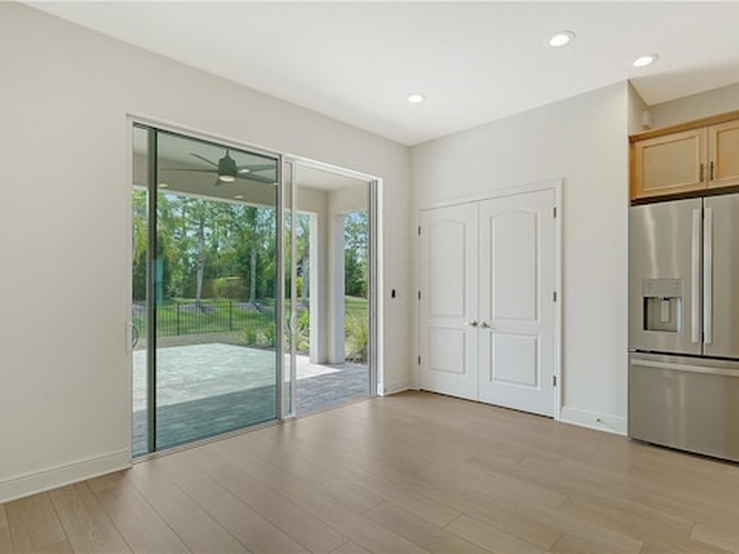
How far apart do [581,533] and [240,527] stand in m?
1.72

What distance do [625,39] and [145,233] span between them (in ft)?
11.9

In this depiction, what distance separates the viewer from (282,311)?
3.78 m

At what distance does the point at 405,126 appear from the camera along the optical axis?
4.38m

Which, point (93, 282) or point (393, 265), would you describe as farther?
point (393, 265)

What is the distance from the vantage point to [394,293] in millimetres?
4795

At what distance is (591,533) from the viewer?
6.51 feet

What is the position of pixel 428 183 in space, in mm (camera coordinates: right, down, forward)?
(708, -1097, 4786)

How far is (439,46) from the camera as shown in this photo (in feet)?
9.37

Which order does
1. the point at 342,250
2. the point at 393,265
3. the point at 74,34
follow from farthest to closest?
the point at 342,250, the point at 393,265, the point at 74,34

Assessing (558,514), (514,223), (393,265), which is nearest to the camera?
(558,514)

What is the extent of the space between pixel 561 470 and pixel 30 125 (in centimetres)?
398

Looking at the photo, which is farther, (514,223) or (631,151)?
(514,223)

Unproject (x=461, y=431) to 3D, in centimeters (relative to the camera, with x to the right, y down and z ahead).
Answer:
(79, 132, 345)

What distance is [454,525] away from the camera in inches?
82.4

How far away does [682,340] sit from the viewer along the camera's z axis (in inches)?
116

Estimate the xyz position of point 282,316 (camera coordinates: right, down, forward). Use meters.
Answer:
(-0.78, 0.36, 3.77)

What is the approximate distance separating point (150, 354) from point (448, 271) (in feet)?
9.81

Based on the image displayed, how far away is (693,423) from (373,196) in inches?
142

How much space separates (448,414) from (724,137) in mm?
3147

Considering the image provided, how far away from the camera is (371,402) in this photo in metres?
4.38

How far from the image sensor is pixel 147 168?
3091 mm

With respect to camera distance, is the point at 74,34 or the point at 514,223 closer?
the point at 74,34
